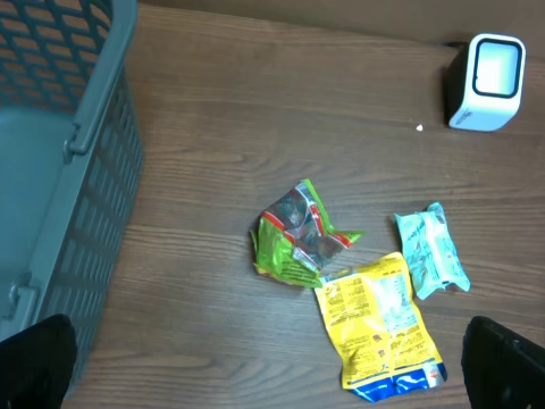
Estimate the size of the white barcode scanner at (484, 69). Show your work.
Physical size: about 13.9 cm
Edges: (478, 130), (488, 35)
Apparent size = sqrt((488 - 478)^2 + (130 - 35)^2) = 96 px
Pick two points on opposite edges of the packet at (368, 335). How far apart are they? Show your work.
Physical size: about 12.5 cm
Edges: (335, 347), (420, 317)
Apparent size = sqrt((420 - 335)^2 + (347 - 317)^2) = 90 px
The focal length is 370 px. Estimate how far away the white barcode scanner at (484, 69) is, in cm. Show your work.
Depth = focal length * physical size / apparent size = 370 * 13.9 / 96 = 53.6 cm
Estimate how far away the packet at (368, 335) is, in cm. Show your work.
Depth = focal length * physical size / apparent size = 370 * 12.5 / 90 = 51.4 cm
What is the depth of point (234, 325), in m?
0.48
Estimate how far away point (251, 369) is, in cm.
47.1
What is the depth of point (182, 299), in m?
0.49
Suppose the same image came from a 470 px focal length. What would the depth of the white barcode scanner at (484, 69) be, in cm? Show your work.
Depth = focal length * physical size / apparent size = 470 * 13.9 / 96 = 68.1 cm
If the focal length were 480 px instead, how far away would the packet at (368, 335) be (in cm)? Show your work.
Depth = focal length * physical size / apparent size = 480 * 12.5 / 90 = 66.7 cm
